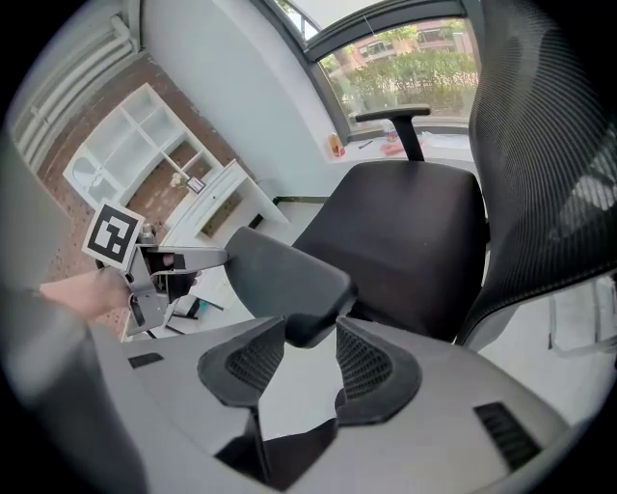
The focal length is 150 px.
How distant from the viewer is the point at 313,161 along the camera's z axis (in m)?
0.951

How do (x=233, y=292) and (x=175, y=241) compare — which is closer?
(x=175, y=241)

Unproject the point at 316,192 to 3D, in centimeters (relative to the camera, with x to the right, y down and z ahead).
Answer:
(6.8, -46.6, 125.7)

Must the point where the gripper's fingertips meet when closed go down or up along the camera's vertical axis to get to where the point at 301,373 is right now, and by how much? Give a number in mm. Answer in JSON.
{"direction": "down", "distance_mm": 743}

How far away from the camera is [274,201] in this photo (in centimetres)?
187.3

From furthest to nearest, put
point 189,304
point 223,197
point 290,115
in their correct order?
point 189,304
point 223,197
point 290,115

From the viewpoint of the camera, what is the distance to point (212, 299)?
1.070m

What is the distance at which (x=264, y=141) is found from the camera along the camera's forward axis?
1.021m

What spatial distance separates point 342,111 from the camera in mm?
812

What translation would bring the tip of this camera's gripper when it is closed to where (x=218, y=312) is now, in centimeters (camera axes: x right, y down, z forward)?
(-92.1, 63.9, 116.4)

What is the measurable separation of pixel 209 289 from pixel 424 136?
1.827 metres

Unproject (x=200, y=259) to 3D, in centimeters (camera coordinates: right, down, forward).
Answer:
(-14.8, 2.0, 17.1)

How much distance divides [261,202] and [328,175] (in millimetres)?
724

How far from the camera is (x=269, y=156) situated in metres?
1.175

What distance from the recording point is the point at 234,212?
1627 millimetres

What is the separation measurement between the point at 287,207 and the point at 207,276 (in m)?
1.103

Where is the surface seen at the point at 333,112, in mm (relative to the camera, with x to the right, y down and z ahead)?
(162, -896, 780)

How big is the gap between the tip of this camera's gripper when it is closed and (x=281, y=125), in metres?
1.105

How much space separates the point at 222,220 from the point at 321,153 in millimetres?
1338

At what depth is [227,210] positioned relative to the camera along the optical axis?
1.559m

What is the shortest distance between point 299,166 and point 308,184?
19.2cm

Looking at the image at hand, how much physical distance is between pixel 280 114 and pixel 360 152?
55.8 centimetres

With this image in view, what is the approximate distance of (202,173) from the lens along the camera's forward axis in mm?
1223

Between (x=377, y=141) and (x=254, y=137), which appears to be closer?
(x=377, y=141)

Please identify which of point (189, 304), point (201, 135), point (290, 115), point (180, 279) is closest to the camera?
point (180, 279)

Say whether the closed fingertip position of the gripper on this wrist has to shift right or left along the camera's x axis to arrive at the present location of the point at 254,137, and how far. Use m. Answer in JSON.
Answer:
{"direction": "left", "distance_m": 0.452}
